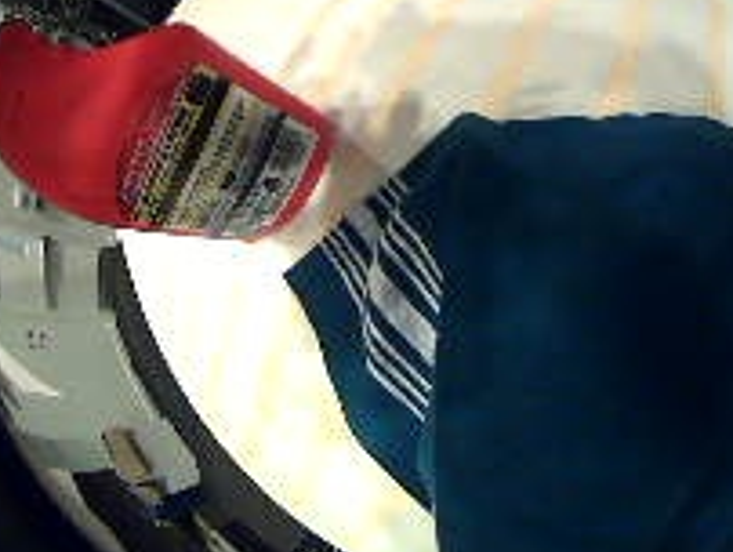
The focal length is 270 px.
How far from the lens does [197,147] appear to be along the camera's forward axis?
110mm

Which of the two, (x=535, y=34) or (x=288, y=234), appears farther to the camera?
(x=288, y=234)

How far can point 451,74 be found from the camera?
13.2 cm

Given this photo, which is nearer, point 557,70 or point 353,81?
point 557,70

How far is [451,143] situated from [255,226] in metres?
0.133

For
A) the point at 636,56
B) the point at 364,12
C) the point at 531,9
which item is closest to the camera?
the point at 636,56

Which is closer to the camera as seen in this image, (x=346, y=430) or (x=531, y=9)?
(x=531, y=9)

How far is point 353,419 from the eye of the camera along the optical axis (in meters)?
0.168

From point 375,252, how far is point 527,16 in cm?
18.2

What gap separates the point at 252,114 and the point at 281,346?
0.536ft

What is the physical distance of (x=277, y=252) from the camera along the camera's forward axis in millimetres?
212

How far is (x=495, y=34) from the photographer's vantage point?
113 mm

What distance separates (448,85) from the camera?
134 millimetres

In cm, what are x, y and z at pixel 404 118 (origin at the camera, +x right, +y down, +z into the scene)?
(2.0, -9.7, 15.1)

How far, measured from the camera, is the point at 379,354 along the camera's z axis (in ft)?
0.501

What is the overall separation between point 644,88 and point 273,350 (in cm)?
31.1

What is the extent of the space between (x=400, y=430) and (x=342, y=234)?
0.399 feet

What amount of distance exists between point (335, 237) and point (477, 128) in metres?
0.106

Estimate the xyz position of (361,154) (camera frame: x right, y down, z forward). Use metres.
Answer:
(-0.006, -0.078, 0.168)

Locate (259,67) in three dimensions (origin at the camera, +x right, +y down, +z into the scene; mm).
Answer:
(-128, -204, 232)

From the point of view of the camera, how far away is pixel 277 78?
215 mm

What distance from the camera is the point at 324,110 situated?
183 millimetres

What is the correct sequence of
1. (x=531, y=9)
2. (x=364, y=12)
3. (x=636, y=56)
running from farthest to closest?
(x=364, y=12) → (x=531, y=9) → (x=636, y=56)
